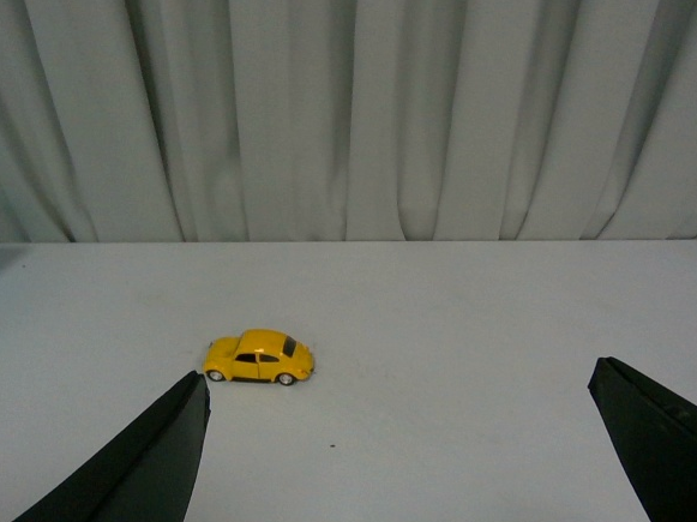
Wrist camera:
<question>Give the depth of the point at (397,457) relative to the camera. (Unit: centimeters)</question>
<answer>The point at (397,457) sits about 37.9 centimeters away.</answer>
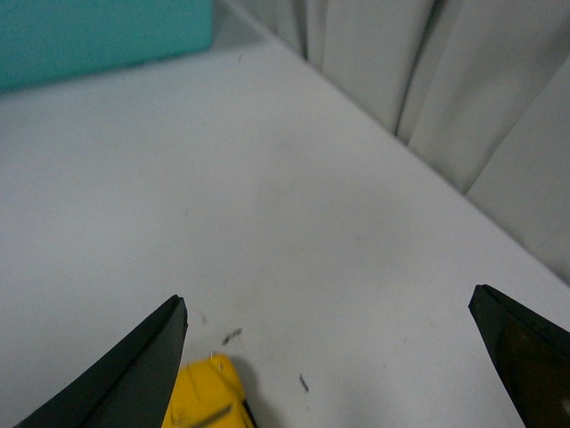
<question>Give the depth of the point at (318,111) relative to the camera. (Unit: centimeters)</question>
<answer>The point at (318,111) sits about 39.3 centimeters away.</answer>
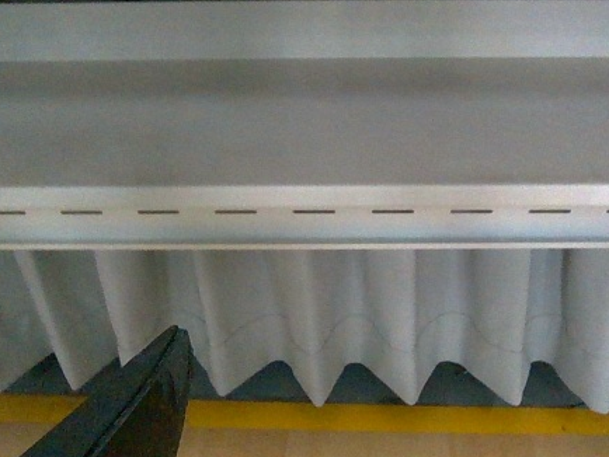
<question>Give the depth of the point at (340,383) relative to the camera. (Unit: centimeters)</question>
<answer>The point at (340,383) sits about 82.4 centimeters away.</answer>
